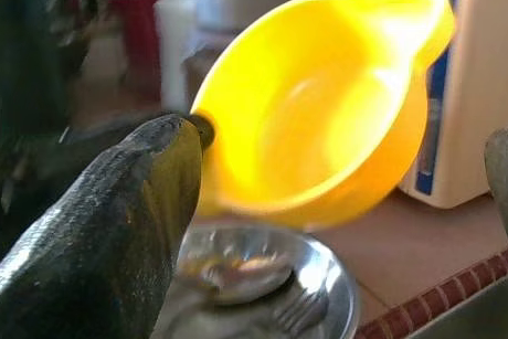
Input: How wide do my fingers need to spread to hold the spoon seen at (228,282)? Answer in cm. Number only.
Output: 3.2
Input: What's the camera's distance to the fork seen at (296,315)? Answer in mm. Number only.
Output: 290
